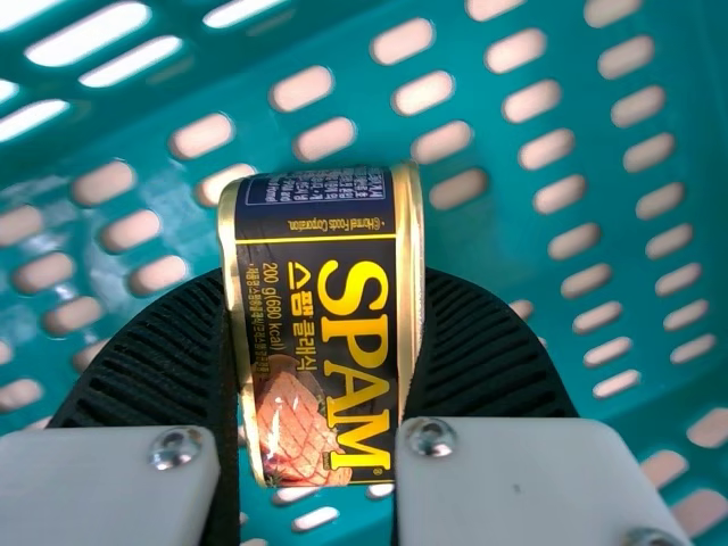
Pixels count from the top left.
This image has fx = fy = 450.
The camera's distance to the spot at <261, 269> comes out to 107 millimetres.
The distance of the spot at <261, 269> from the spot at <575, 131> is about 125 millimetres.
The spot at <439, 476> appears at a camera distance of 62 millimetres.
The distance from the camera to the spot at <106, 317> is 164 millimetres.
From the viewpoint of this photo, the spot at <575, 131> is 160 millimetres away.
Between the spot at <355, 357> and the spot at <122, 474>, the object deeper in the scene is the spot at <355, 357>.
